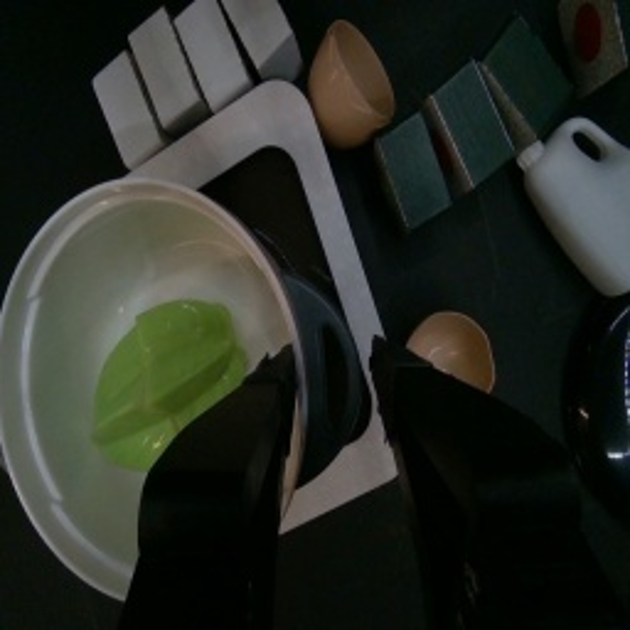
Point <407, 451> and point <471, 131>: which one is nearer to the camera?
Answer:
point <407, 451>
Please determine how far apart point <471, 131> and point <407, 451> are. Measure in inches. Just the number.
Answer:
4.1
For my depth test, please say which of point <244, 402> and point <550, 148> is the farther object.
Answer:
point <550, 148>
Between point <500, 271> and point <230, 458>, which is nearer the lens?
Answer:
point <230, 458>
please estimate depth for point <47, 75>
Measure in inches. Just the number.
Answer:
8.2
